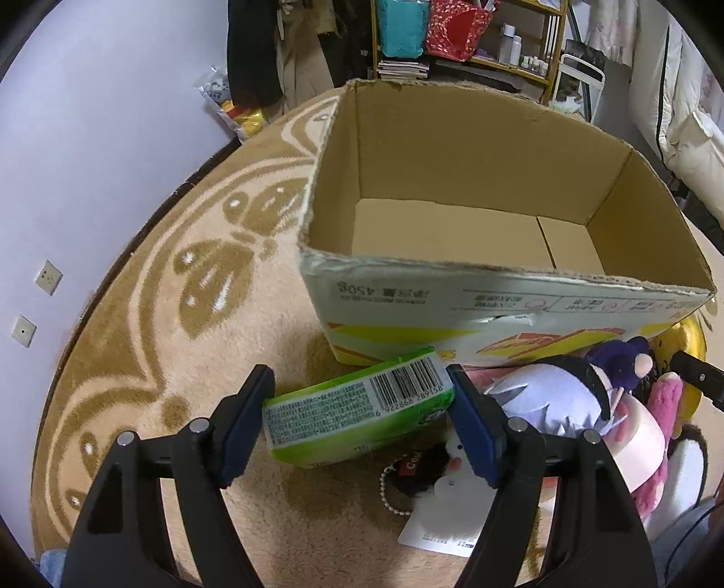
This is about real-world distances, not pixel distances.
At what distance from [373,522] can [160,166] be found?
124.5 cm

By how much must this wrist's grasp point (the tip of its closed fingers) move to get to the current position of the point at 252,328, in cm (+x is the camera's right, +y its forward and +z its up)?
(-7.7, 6.4, 1.1)

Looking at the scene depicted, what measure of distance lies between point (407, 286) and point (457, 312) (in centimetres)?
2.6

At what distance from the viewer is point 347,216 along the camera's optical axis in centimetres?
18.6

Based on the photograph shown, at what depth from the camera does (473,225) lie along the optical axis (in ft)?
0.744

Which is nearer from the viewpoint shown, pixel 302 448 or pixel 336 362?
pixel 302 448

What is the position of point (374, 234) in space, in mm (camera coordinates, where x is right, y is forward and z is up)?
(13, 224, 50)

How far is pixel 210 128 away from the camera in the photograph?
37.37 inches

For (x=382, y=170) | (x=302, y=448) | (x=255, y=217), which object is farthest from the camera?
(x=255, y=217)

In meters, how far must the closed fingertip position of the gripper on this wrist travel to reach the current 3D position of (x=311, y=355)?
0.059

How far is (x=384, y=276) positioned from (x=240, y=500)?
0.164m

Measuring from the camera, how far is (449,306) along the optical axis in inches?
3.53

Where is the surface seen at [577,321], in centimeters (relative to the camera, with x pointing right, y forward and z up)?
(9.6, 9.4, -1.1)

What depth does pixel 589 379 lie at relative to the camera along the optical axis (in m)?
0.084

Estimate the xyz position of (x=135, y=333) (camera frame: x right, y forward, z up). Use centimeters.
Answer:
(-21.3, 20.1, -3.6)

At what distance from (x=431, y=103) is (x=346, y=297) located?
0.159 metres

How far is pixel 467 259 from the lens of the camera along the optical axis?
0.683 feet

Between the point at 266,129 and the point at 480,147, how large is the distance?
0.373m

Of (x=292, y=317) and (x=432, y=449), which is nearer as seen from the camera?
(x=432, y=449)

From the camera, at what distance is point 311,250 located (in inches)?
3.06

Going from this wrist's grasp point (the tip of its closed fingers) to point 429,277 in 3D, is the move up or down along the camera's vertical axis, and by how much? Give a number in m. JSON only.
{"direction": "up", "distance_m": 0.040}

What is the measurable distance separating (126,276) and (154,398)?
17.0cm

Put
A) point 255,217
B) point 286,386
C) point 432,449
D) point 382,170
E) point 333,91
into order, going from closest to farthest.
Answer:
point 432,449
point 286,386
point 382,170
point 255,217
point 333,91

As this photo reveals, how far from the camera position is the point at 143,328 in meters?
0.204

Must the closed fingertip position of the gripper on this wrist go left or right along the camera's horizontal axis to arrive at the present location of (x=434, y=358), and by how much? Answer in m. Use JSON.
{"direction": "right", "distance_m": 0.030}

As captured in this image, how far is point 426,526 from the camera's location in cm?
9.4

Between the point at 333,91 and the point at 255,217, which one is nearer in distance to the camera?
the point at 255,217
